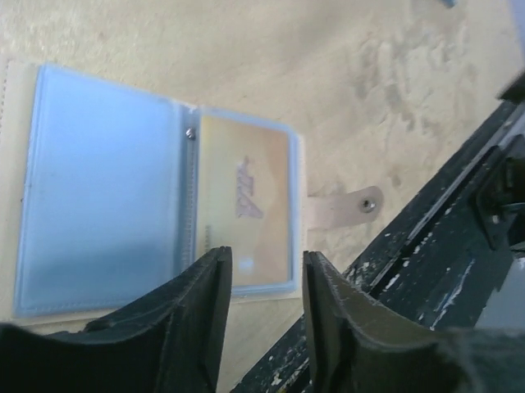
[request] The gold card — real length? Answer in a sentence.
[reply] The actual length of the gold card is close to 86 millimeters.
